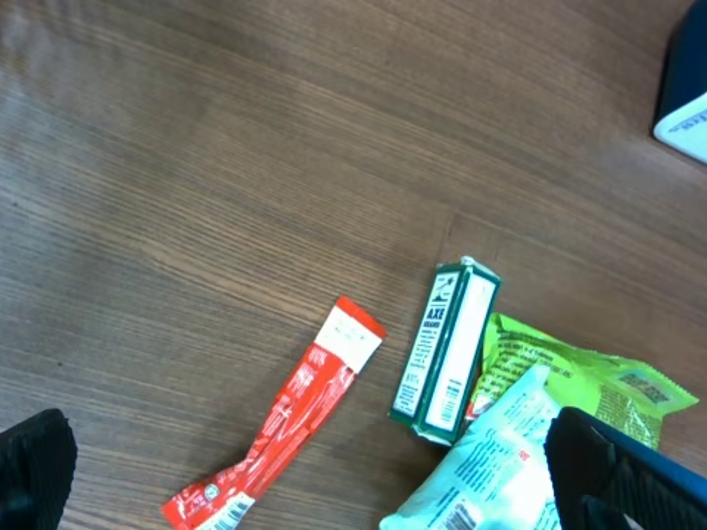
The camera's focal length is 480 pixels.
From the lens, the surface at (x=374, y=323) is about 28.1 cm away.
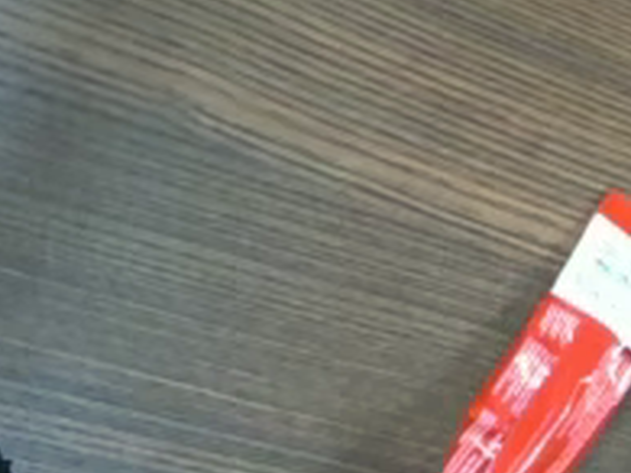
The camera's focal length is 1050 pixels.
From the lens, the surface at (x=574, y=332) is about 25.6 cm away.
